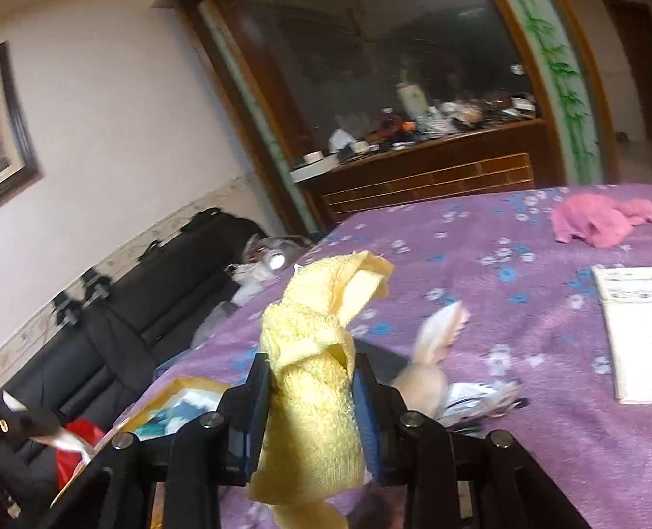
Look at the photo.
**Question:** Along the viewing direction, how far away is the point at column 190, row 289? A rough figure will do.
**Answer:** Around 124 cm.

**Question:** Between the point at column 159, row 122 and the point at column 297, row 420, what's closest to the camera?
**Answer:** The point at column 297, row 420.

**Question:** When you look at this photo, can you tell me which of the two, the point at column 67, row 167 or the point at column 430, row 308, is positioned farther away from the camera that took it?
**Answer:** The point at column 67, row 167.

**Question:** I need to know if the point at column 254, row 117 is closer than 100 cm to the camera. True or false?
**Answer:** False.

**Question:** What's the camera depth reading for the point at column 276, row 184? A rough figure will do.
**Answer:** Around 172 cm.

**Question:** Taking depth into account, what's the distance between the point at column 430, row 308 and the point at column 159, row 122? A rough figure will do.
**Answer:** Around 174 cm.

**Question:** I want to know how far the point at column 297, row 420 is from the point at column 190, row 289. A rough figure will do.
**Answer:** Around 128 cm.

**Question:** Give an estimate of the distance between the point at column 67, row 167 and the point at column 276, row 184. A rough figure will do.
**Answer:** Around 120 cm.

